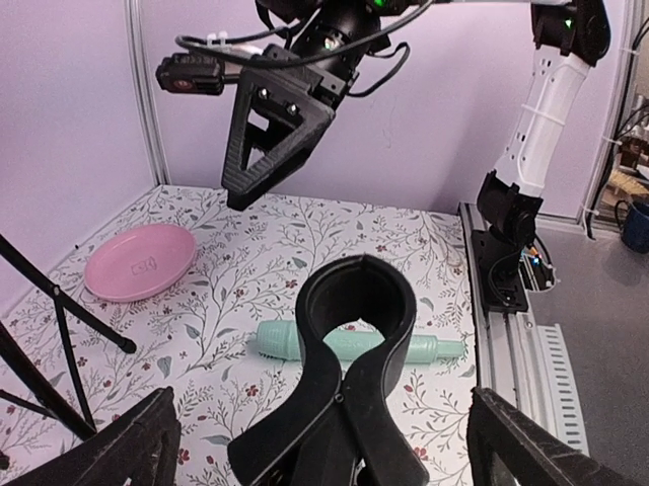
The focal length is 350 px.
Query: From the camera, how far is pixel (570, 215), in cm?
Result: Approximately 61.4 cm.
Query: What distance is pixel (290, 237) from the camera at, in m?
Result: 0.588 m, roughly.
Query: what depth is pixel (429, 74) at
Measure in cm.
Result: The depth is 55.8 cm.
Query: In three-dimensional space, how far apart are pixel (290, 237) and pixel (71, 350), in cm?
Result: It's about 39.3 cm.
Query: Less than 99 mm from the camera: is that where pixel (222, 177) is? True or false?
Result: False
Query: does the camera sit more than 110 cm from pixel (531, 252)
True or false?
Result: False
